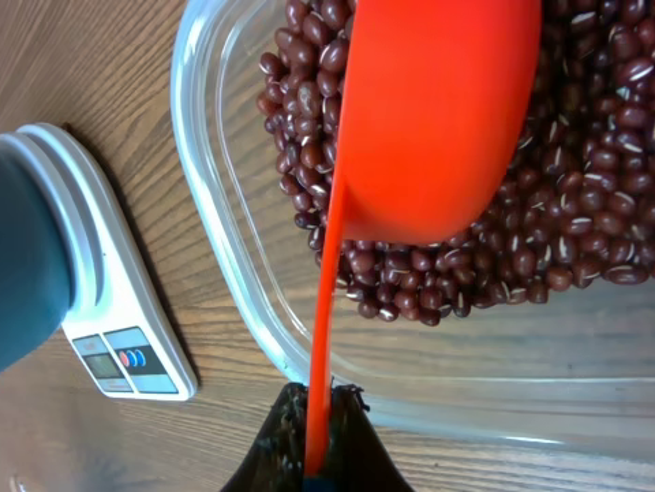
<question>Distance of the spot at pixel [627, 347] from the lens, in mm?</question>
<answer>139 millimeters.</answer>
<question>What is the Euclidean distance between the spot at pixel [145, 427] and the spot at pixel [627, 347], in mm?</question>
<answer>392 millimeters.</answer>
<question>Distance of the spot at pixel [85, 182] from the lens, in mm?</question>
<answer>281 millimeters.</answer>
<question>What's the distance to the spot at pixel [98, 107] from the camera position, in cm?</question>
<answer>28.5 centimeters.</answer>
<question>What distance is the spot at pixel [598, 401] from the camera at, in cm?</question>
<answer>14.9 centimeters.</answer>
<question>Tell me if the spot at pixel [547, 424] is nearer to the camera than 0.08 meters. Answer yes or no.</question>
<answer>No.</answer>
